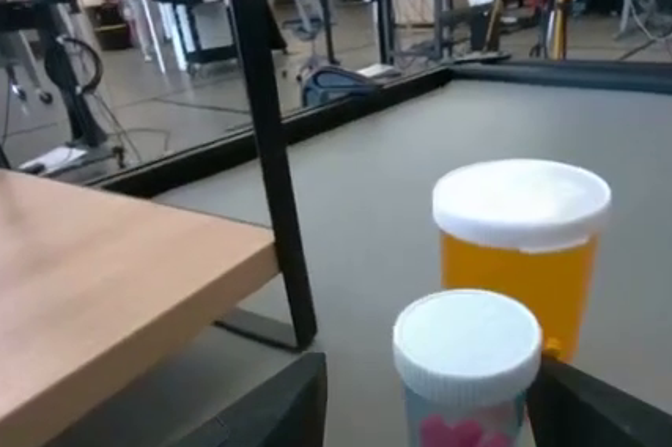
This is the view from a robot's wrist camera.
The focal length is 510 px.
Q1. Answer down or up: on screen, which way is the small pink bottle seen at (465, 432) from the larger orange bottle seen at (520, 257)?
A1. down

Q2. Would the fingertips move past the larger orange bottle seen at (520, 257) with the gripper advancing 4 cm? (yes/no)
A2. yes

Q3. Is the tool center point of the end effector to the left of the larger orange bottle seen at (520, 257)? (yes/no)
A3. yes

